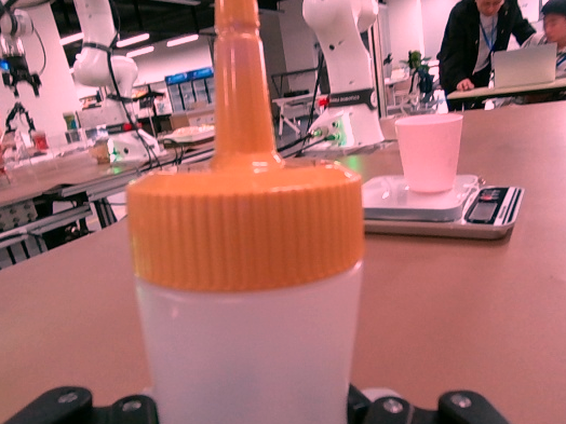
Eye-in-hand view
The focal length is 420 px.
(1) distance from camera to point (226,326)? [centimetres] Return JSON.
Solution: {"estimate_cm": 7.5}
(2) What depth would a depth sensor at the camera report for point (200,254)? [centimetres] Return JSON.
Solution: {"estimate_cm": 7.2}
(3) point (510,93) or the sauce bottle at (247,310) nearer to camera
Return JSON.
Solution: {"estimate": "sauce bottle at (247,310)"}
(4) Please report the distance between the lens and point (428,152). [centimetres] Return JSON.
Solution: {"estimate_cm": 46.2}
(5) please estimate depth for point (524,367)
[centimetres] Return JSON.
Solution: {"estimate_cm": 24.3}
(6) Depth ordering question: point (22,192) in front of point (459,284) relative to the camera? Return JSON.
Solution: {"estimate": false}
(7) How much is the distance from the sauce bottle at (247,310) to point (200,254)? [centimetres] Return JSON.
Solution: {"estimate_cm": 1.3}
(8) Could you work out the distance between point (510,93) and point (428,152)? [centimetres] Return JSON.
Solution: {"estimate_cm": 219.7}
